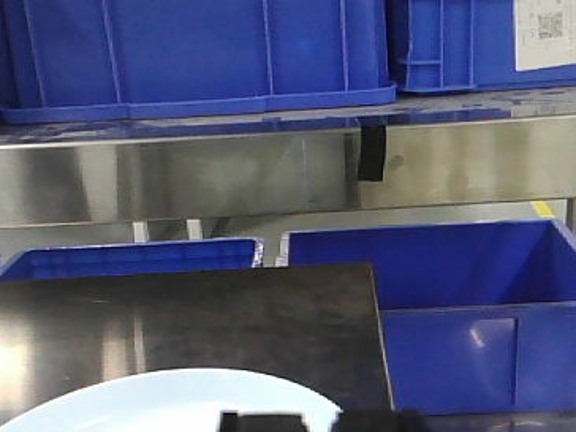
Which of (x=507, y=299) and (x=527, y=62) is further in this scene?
(x=507, y=299)

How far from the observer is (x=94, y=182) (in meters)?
0.548

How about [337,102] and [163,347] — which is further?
[337,102]

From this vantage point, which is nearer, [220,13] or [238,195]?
[238,195]

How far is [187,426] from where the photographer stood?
14.84 inches

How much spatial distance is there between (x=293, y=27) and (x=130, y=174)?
0.717ft

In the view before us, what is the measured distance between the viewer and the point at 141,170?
54.5 cm

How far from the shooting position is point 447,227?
1.242 m

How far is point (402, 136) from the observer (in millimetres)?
531

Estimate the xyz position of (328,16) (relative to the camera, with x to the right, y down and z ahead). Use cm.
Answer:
(3.4, -16.9, 67.2)

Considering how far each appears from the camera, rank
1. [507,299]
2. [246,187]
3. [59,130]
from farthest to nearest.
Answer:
[507,299]
[59,130]
[246,187]

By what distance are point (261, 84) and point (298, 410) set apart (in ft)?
1.273

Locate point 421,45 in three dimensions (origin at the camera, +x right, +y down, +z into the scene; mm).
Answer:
(115, -147, 678)

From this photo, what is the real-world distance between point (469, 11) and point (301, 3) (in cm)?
14.1

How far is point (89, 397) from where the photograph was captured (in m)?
0.379

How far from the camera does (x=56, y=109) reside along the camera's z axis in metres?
0.712

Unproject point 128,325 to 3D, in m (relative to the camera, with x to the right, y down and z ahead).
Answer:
(-0.102, 0.071, 0.505)

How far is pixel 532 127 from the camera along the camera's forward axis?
0.525 meters

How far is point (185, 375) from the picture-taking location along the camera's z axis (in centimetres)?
39.1

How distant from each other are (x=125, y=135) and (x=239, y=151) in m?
0.091

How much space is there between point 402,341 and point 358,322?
2.036 feet

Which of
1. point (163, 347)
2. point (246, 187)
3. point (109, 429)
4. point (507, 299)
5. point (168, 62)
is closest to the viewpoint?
point (109, 429)

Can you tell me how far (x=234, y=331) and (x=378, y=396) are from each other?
0.385ft
